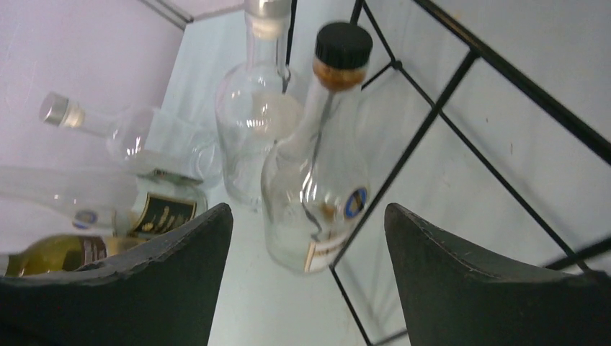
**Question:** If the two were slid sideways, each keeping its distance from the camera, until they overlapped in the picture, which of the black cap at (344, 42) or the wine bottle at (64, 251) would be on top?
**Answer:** the black cap

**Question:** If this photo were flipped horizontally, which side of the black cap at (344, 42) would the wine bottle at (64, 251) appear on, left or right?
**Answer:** right

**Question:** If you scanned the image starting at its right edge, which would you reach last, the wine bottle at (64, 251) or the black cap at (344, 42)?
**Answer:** the wine bottle

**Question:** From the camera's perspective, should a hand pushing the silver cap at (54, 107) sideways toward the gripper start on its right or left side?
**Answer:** left

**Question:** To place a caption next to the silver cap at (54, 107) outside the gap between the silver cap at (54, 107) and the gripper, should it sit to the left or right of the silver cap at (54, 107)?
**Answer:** left

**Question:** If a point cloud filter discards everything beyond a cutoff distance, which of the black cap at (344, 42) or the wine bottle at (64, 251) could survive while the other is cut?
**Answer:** the black cap

